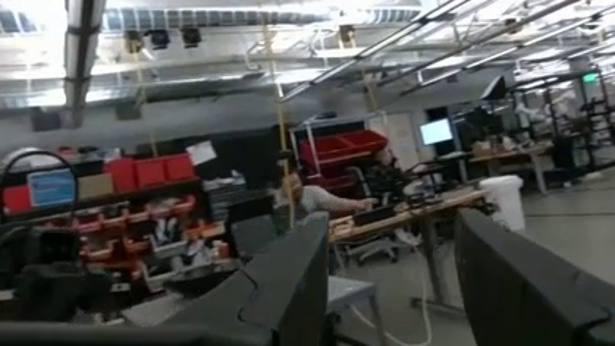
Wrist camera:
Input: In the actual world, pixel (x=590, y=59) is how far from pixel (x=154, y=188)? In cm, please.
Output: Measured in 3D, the distance from pixel (x=590, y=59) to pixel (x=154, y=188) is 511.1 centimeters.
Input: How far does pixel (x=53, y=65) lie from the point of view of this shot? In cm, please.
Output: The camera sees pixel (x=53, y=65) at a depth of 375.1 centimeters.
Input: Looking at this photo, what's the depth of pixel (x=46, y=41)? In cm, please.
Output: Pixel (x=46, y=41) appears at a camera distance of 346.3 centimeters.
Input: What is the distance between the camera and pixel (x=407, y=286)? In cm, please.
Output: Along the camera's viewing axis, pixel (x=407, y=286) is 387.6 centimeters out.
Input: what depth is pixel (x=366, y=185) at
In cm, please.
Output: In camera coordinates, pixel (x=366, y=185) has a depth of 334.6 centimeters.
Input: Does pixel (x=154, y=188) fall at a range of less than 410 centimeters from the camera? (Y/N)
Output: Y
